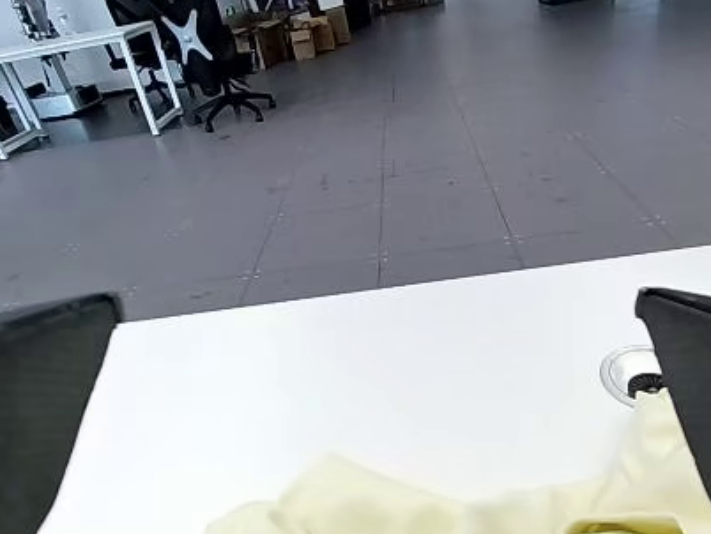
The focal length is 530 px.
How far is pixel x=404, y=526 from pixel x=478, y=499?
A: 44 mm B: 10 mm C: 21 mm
A
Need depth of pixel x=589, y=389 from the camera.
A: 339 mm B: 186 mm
A
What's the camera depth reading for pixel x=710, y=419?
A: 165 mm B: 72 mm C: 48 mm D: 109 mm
B
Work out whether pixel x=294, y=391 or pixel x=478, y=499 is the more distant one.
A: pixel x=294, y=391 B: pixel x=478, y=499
A
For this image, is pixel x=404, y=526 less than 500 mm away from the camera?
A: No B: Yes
B
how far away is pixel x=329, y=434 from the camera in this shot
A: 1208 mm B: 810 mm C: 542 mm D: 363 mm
D
